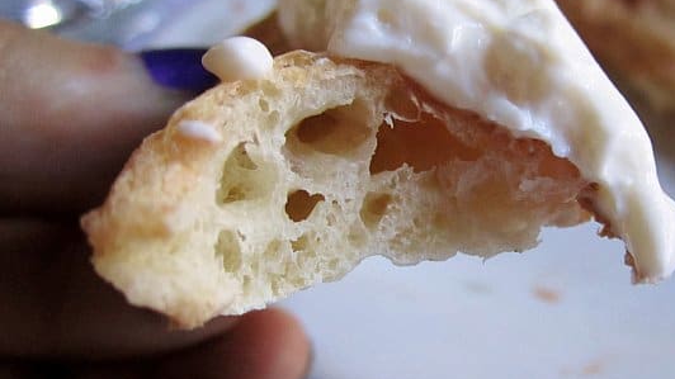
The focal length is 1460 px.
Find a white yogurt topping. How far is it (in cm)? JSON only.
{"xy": [484, 55], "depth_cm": 16.6}
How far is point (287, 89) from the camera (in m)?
0.16
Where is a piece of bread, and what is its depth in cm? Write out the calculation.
Position in the image: (315, 188)
Endpoints: (83, 222), (566, 161)
Apparent size = sqrt((566 - 83)**2 + (222 - 161)**2) = 487 px
Real size ~ 5.5 cm
Depth = focal length * real size / apparent size = 1460 * 5.5 / 487 = 16.5 cm
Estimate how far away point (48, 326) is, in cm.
22.1
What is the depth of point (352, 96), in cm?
16.4
